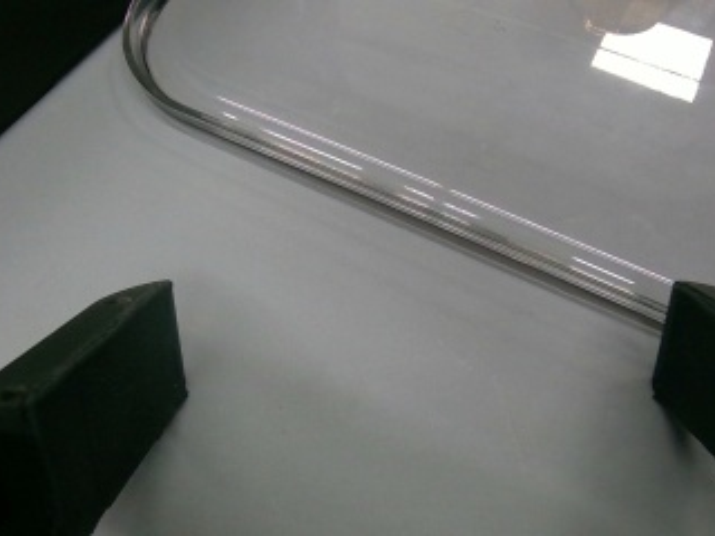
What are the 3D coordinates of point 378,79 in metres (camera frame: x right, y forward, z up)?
(0.008, 0.172, 0.067)

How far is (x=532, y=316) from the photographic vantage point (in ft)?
0.441

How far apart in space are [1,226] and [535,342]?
166 millimetres

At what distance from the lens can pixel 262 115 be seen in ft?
0.550

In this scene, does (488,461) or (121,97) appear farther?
(121,97)

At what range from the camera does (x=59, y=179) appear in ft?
0.532

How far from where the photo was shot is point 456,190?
0.151m

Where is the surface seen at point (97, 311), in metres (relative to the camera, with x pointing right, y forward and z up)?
(-0.043, 0.081, -0.007)

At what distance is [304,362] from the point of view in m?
0.132

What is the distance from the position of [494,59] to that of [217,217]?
0.370 ft

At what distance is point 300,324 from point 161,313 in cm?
5.2

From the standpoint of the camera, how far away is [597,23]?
17.8 cm

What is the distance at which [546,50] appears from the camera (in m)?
0.174

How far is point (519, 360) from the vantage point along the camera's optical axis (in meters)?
0.130

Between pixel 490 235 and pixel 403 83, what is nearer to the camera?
pixel 490 235

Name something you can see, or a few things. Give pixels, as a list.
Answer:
- clear lid (407, 190)

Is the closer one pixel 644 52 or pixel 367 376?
pixel 367 376
